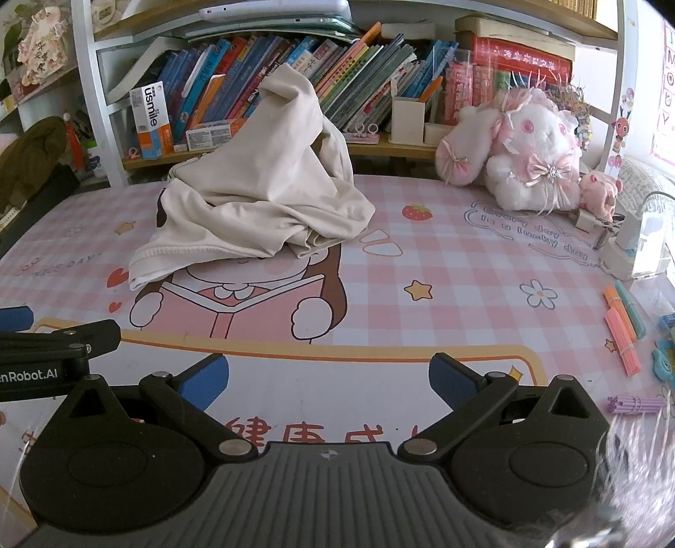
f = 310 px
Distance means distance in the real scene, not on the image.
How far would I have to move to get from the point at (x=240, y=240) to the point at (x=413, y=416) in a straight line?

8.3 inches

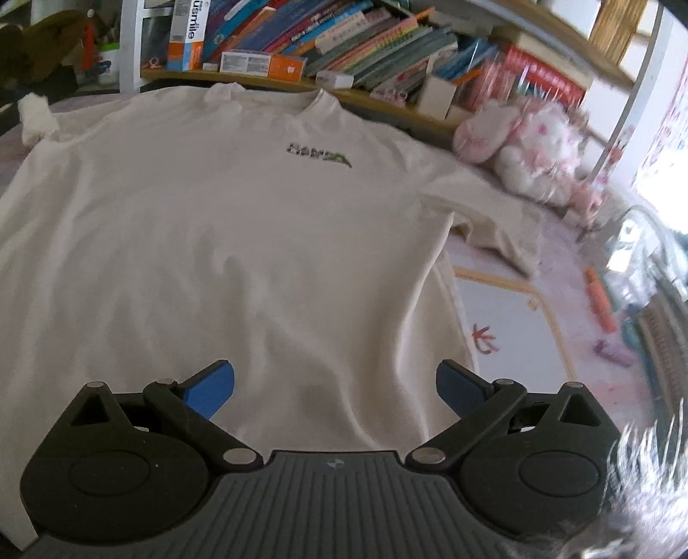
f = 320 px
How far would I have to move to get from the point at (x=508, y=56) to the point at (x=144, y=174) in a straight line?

24.3 inches

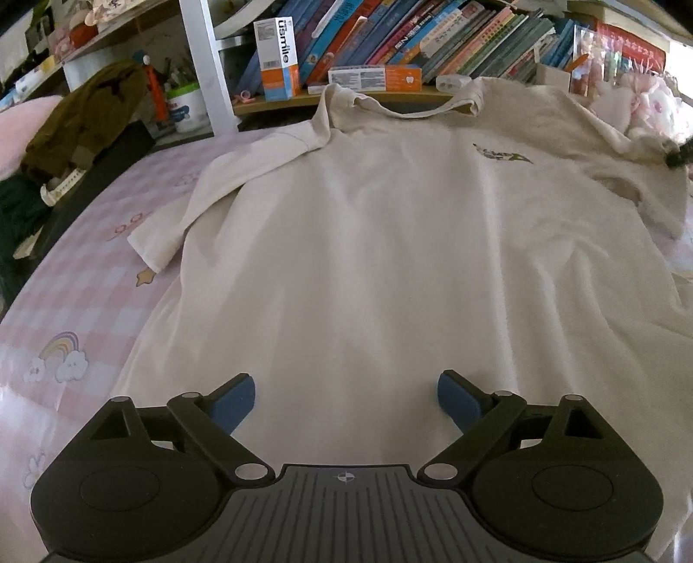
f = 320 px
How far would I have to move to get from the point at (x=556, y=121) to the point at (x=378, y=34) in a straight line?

12.2 inches

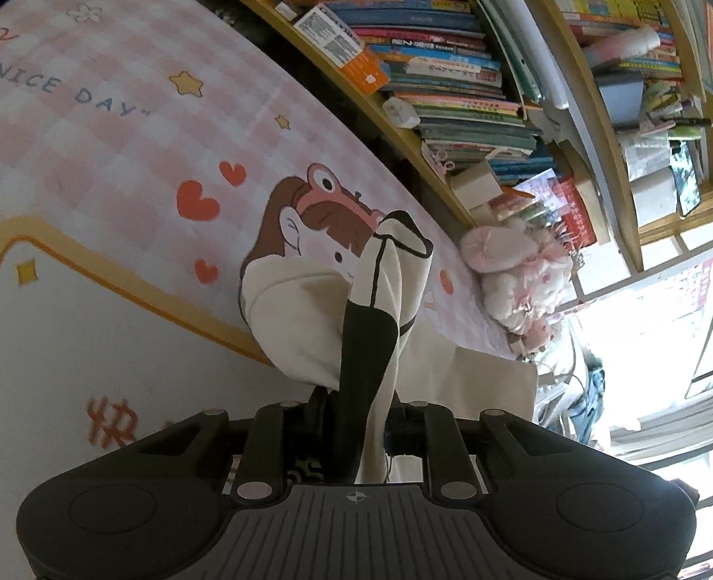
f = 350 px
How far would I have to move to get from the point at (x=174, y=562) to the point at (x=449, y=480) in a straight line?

2.1 inches

